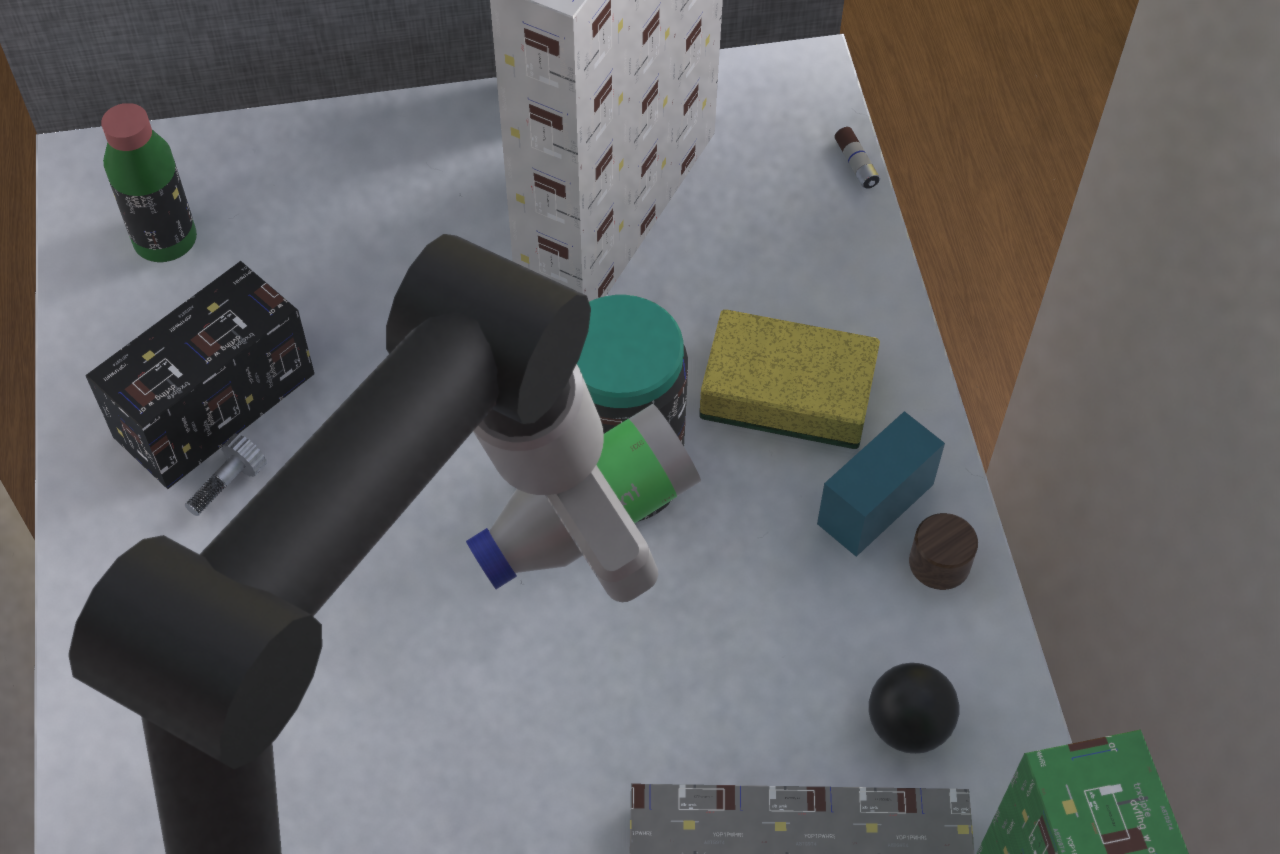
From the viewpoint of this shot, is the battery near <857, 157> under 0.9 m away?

No.

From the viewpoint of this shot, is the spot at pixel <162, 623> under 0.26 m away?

No.

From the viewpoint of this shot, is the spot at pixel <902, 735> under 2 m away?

Yes.

